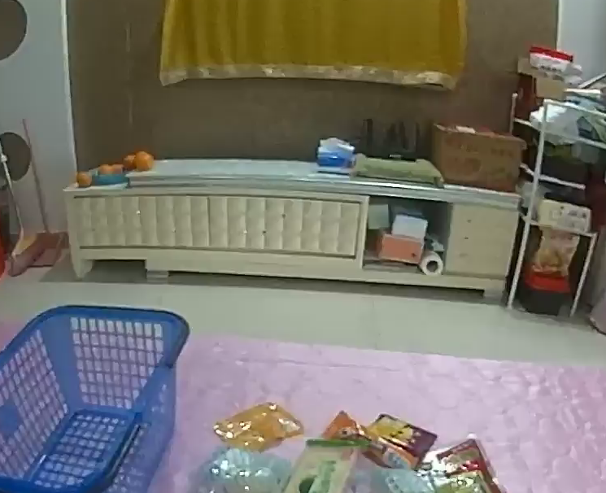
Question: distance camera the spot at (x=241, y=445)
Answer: 47.1 cm, roughly.

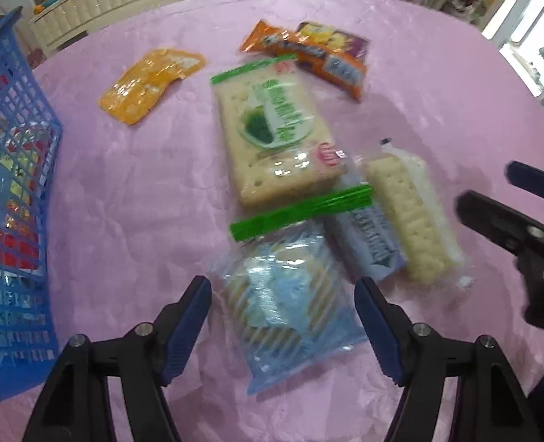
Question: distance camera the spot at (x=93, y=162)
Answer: 13.9 cm, roughly.

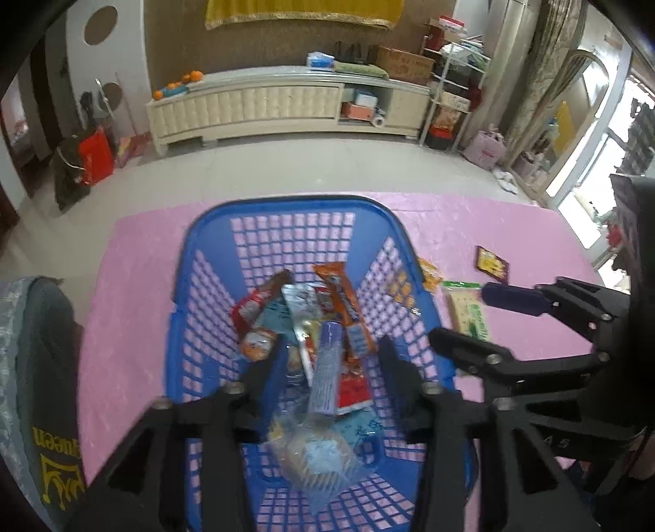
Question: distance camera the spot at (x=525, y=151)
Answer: 145.2 cm, roughly.

